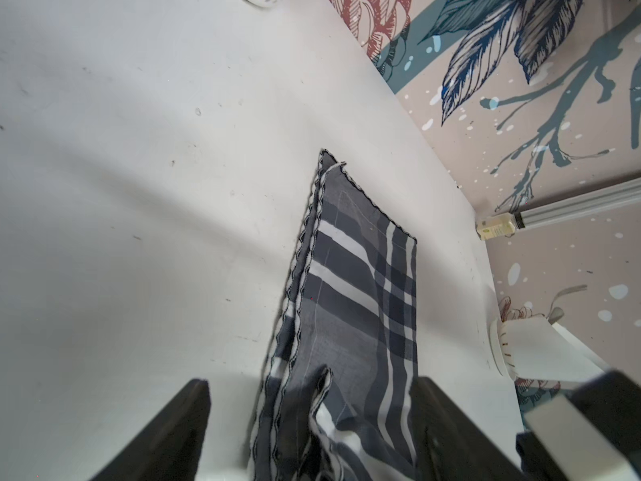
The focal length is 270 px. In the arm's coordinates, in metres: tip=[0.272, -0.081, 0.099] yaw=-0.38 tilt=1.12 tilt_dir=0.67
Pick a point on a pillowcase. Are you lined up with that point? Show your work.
Pillowcase: pixel (355, 299)
Spot straight below the gripper: (199, 380)
Error right in the image ≈ 0.143 m
Error up in the image ≈ 0.063 m
Image right, in the arm's axes = (cos(yaw), sin(yaw)) = (cos(-0.38), sin(-0.38)) = (0.929, -0.371)
Image up, in the arm's axes = (-sin(yaw), cos(yaw)) = (0.371, 0.929)
Move = error right × image right + error up × image up = 0.143 × (0.929, -0.371) + 0.063 × (0.371, 0.929) = (0.156, 0.005) m
Target = tip + move = (0.272, -0.081) + (0.156, 0.005) = (0.428, -0.076) m
Length of the move = √(0.156² + 0.005²) = 0.156 m
Lined up (within 0.02 m)? 0.156 ≥ 0.02, so no
